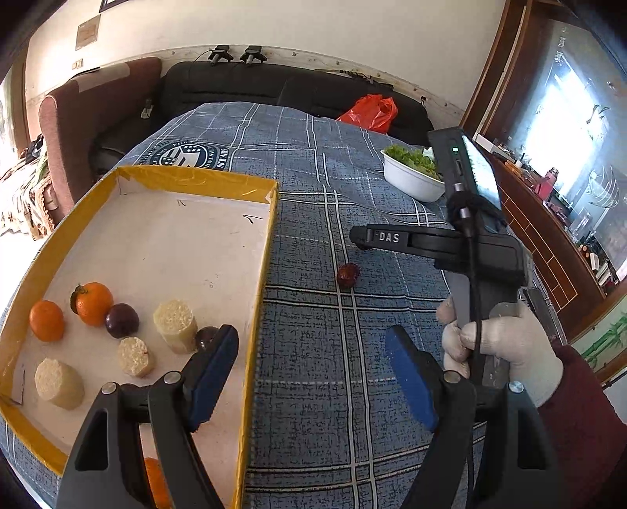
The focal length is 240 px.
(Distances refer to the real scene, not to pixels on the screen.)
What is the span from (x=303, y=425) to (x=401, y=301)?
6.25 inches

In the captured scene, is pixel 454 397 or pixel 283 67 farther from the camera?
pixel 283 67

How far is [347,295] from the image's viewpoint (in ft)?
0.765

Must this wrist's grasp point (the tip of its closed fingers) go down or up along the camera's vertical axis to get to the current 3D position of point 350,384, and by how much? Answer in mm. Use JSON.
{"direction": "down", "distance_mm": 62}

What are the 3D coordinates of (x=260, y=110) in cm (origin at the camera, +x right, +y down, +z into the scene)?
(-13.8, -40.9, 54.0)

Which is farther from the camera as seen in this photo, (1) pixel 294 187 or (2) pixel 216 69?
(2) pixel 216 69

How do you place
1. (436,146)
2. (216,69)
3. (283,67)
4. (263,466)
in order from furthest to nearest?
(283,67) > (216,69) > (436,146) > (263,466)

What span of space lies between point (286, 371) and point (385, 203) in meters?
0.293

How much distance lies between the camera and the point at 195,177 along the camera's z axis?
253 mm

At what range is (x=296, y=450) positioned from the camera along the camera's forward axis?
12.9 cm

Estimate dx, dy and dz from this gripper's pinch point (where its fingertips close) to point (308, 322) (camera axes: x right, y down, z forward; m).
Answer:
(-0.003, 0.015, 0.073)

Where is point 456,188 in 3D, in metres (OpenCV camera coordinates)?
(0.091, -0.047, 0.127)

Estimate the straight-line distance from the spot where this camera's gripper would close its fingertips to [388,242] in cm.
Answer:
7.6

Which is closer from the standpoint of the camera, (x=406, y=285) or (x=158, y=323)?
(x=158, y=323)

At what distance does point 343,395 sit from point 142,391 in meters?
0.145

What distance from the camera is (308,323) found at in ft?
0.663

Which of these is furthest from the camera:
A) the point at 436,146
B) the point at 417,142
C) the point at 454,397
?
the point at 417,142

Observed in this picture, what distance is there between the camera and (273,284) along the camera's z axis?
8.67 inches

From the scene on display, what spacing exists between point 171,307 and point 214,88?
150.4 cm

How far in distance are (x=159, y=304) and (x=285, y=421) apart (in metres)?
0.138

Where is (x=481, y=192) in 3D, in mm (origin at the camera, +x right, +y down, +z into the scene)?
(103, -44, 116)

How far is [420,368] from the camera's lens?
7.8 centimetres

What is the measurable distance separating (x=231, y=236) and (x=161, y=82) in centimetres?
160.9

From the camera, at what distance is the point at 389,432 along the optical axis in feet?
0.489

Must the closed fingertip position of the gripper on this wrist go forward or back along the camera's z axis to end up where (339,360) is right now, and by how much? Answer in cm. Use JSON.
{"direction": "forward", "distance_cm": 5.6}

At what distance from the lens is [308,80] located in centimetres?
114.6

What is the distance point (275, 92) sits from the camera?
1.151m
